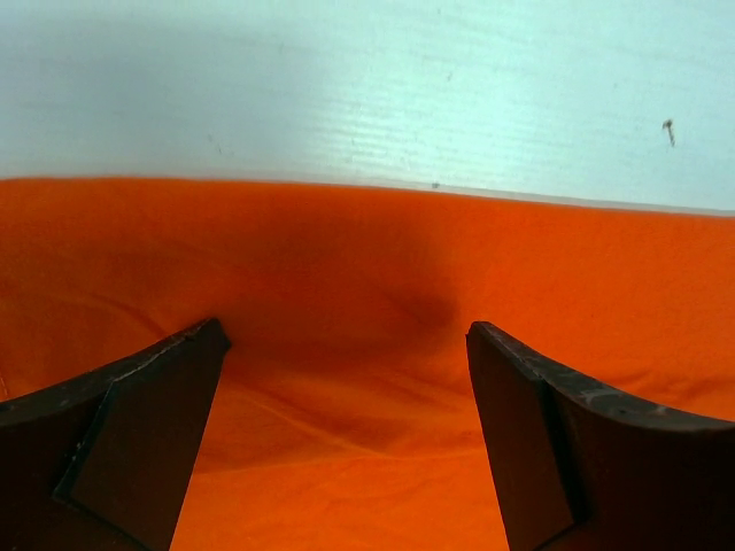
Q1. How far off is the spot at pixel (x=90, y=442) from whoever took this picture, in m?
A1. ~0.080 metres.

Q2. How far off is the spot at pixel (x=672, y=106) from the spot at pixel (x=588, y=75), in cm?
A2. ~3.6 centimetres.

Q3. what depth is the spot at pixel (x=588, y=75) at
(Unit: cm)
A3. ~14.9 centimetres.

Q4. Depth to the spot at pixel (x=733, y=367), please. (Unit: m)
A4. ~0.192 metres.

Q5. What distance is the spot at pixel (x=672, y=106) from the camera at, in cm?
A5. ~15.8 centimetres.

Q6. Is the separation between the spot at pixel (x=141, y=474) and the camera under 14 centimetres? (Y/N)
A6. Y.

